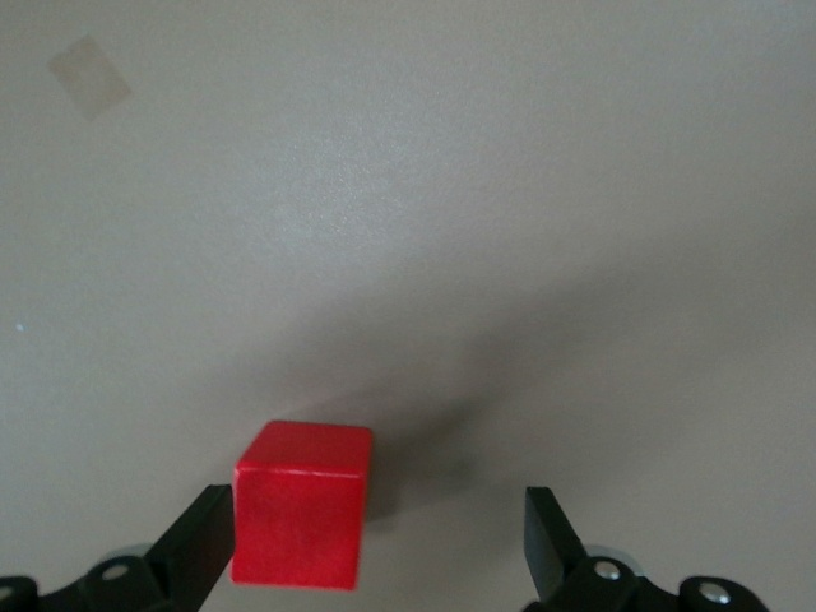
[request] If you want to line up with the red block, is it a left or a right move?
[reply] left
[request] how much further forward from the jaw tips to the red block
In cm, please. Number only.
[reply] 0.6
